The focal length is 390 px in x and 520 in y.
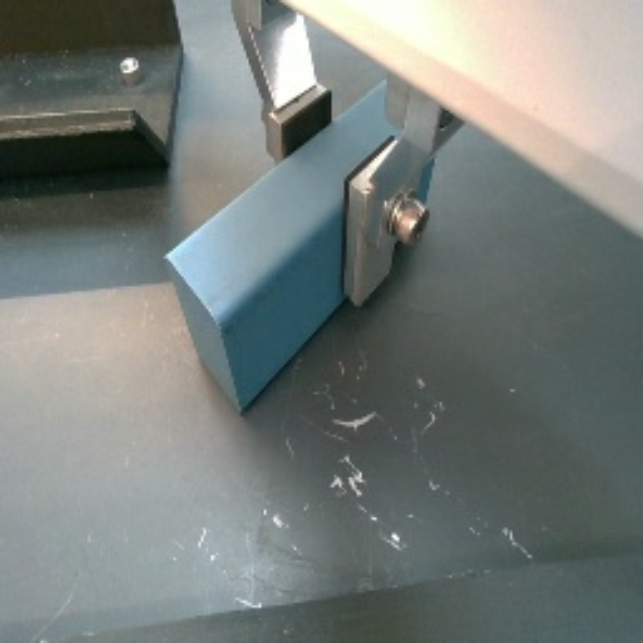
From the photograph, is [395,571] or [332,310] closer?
[395,571]

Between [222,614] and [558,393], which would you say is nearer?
[222,614]

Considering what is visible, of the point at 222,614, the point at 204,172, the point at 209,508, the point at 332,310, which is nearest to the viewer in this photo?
the point at 222,614

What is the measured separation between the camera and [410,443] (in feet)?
0.413

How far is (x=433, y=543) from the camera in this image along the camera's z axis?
0.370 feet

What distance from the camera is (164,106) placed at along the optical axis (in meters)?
0.194

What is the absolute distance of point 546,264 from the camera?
159 mm

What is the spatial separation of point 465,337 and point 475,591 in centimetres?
6.8

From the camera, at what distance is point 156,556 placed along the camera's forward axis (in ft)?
0.364

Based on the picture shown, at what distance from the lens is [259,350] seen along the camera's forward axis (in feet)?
0.416

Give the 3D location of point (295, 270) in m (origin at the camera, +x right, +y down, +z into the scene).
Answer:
(-0.006, -0.012, 0.121)

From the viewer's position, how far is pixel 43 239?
6.45 inches

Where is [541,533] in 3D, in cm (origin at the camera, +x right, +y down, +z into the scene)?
(6.7, 4.7, 11.4)

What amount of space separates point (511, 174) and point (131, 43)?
207 mm

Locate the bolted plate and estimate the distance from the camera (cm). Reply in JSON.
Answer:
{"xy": [380, 219], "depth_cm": 12.6}

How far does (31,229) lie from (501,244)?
0.199 m

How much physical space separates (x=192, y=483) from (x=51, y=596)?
4.2cm

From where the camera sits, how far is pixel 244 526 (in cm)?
11.5
